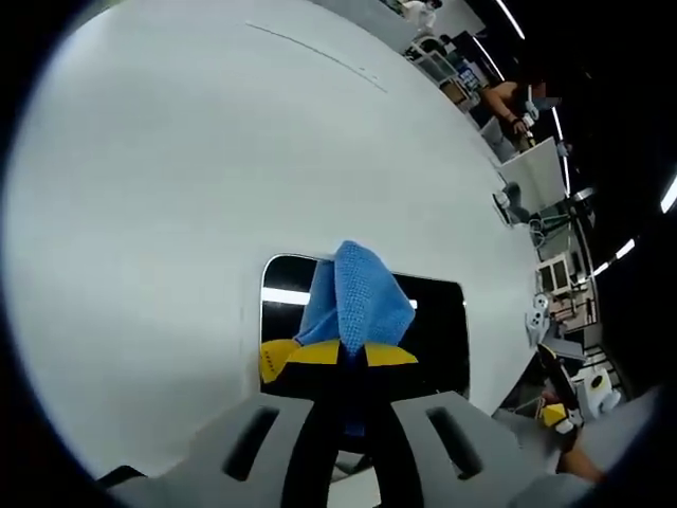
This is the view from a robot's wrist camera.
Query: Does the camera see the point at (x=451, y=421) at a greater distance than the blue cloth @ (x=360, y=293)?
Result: No
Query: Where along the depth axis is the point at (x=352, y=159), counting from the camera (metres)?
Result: 0.211 metres
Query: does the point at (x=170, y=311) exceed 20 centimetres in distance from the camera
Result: No
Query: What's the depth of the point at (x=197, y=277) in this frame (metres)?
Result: 0.102 metres
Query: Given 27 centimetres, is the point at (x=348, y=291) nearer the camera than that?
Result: Yes
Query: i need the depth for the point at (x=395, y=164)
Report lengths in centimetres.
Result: 25.6 centimetres
